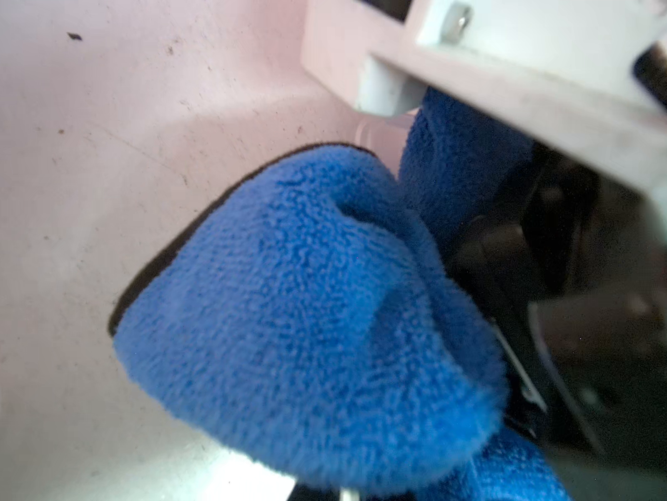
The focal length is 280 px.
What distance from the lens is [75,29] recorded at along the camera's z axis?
11.7 cm

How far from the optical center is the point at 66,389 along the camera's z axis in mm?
108

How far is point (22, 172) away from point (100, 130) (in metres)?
0.03

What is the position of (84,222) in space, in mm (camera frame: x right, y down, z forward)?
(-96, -10, 112)

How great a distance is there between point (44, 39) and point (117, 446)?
5.89 inches

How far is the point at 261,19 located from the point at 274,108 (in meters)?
0.04

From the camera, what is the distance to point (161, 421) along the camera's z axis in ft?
0.38

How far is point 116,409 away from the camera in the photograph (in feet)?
0.36

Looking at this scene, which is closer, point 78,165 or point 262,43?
point 78,165

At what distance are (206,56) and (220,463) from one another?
16.5 centimetres

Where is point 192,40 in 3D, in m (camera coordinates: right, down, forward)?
(-0.063, -0.088, 0.127)

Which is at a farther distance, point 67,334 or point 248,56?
point 248,56

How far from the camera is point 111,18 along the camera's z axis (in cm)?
12.0

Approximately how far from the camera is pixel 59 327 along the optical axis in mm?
108

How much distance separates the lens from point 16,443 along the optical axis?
0.10 metres

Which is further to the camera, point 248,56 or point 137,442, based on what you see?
point 248,56

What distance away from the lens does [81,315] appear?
110mm
